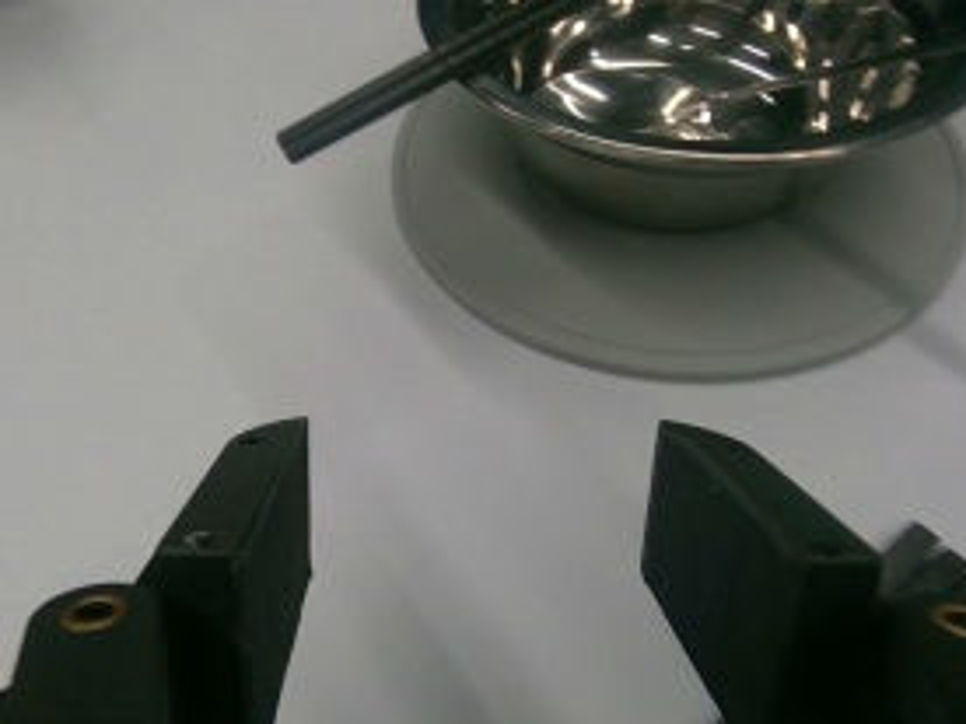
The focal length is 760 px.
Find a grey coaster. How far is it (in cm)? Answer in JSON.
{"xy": [747, 302], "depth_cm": 18.8}
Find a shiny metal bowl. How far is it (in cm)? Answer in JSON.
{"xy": [680, 159], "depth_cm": 15.1}
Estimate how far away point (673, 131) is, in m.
0.217
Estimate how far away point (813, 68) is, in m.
0.207
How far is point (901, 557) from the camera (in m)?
0.149
